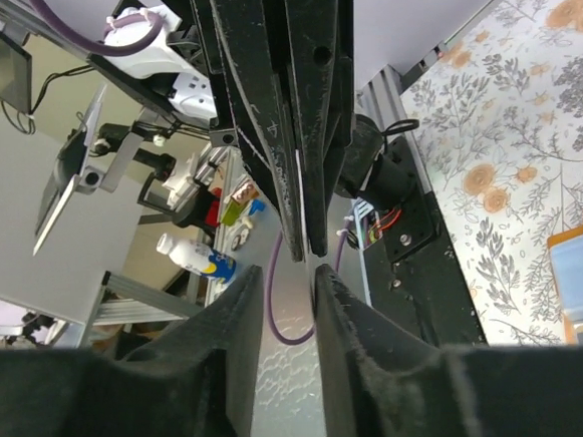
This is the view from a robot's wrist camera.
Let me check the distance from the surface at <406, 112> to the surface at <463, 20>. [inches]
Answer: About 8.1 in.
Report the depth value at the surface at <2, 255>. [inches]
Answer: About 77.9 in.
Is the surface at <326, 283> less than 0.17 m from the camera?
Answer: Yes.
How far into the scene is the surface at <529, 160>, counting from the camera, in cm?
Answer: About 44.6 cm.
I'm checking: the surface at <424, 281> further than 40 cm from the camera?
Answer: Yes.
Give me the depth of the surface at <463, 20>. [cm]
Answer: About 71.6 cm.
